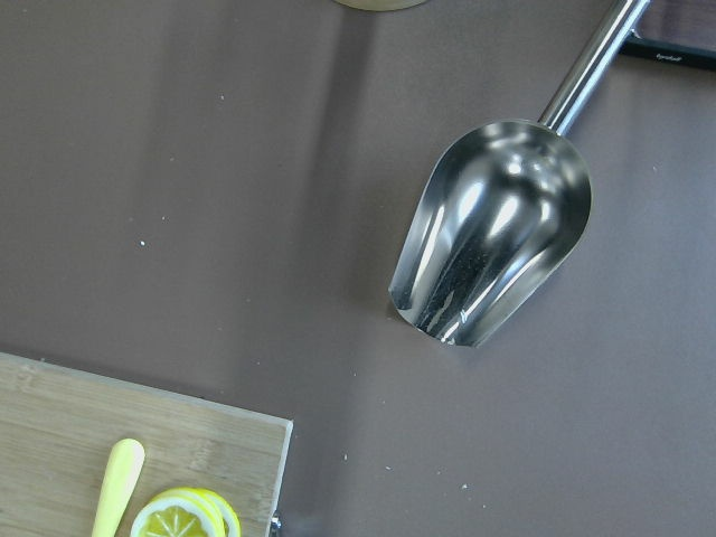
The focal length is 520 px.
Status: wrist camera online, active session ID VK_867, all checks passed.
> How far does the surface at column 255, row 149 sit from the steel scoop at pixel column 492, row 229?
Roughly 17 cm.
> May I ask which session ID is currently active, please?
The active session ID is VK_867.
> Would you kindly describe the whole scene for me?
A shiny metal scoop lies on a plain brownish-grey surface dotted with a few small white specks. At the lower left, a wooden board holds a pale yellow handle and some lemon slices. Parts of a dark object and a rounded, light-coloured rim are visible along the top and right edges.
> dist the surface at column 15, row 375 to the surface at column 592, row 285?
Roughly 39 cm.
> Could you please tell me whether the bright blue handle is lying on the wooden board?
The handle there is pale yellow, not blue.
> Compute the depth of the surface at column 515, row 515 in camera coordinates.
Roughly 34 cm.
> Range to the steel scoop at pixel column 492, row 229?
Roughly 33 cm.
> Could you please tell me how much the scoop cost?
I'm sorry, but I can't tell the scoop's price from a photo.
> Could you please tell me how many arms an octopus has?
Eight arms.
